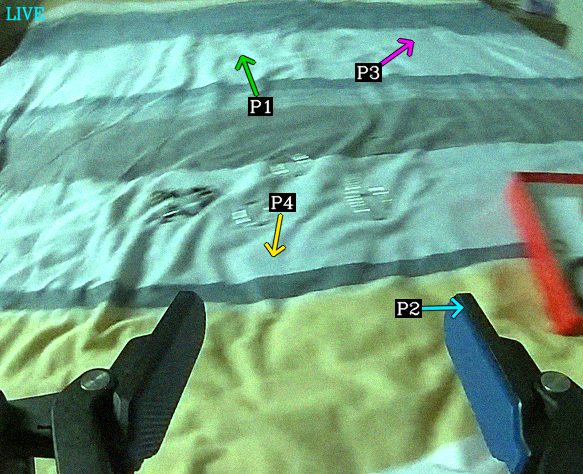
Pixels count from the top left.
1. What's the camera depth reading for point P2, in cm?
10.3
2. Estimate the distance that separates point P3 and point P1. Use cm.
40.9
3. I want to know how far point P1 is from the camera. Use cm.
79.8
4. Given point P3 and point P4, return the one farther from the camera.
point P3
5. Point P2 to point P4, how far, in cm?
31.2
